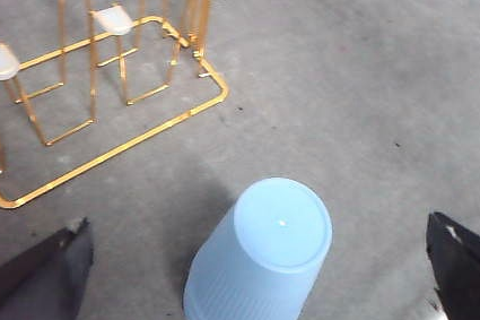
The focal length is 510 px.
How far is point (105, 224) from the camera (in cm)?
41.5
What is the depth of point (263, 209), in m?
0.302
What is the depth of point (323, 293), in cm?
42.0
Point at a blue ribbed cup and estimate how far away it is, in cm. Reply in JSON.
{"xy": [254, 271], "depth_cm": 29.0}
